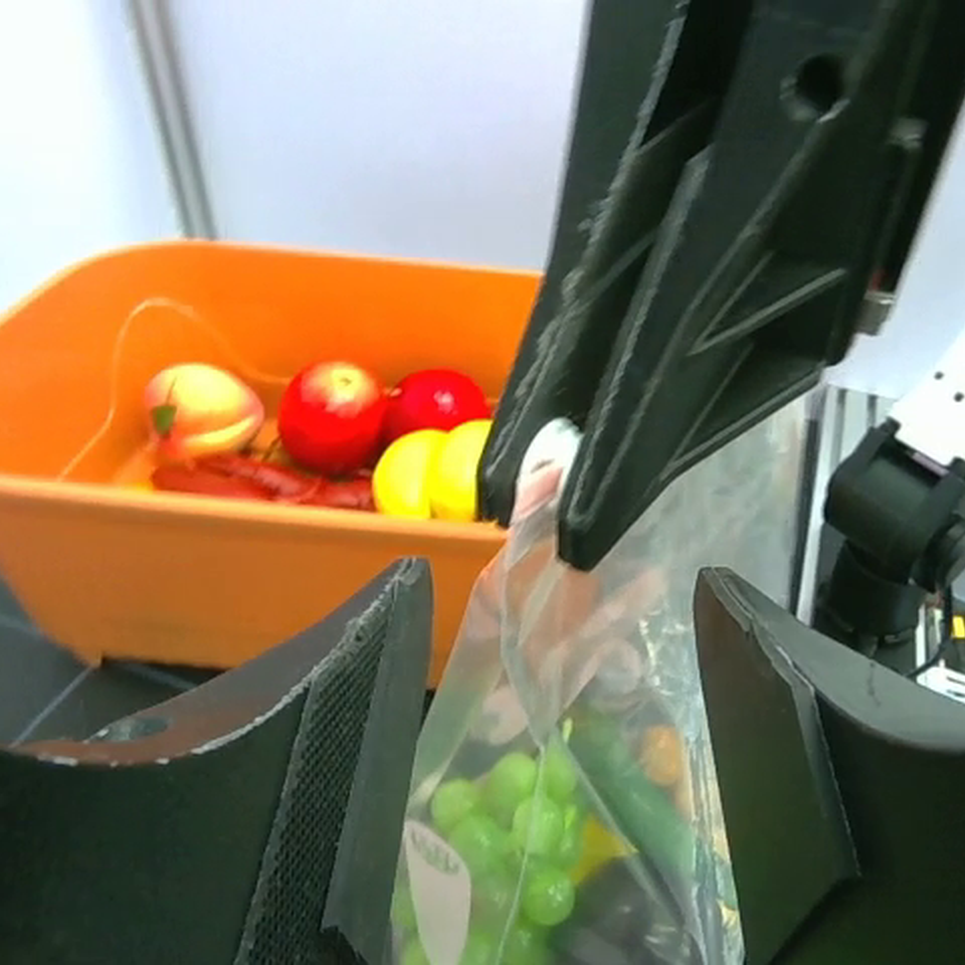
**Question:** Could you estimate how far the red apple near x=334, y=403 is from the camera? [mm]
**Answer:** Approximately 554 millimetres.

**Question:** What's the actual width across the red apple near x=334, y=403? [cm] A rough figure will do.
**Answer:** Approximately 7 centimetres.

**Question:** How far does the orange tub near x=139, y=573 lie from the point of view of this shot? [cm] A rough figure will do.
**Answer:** Approximately 40 centimetres.

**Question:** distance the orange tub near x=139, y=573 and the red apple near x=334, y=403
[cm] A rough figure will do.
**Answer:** Approximately 19 centimetres.

